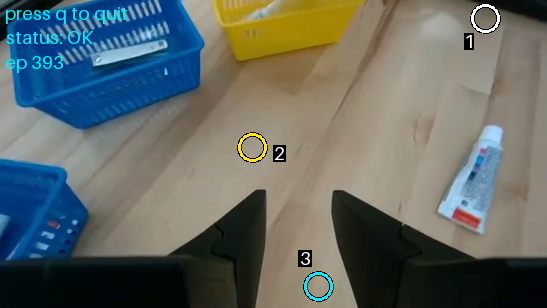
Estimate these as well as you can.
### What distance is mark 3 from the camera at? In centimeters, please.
20.5

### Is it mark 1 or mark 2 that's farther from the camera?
mark 1

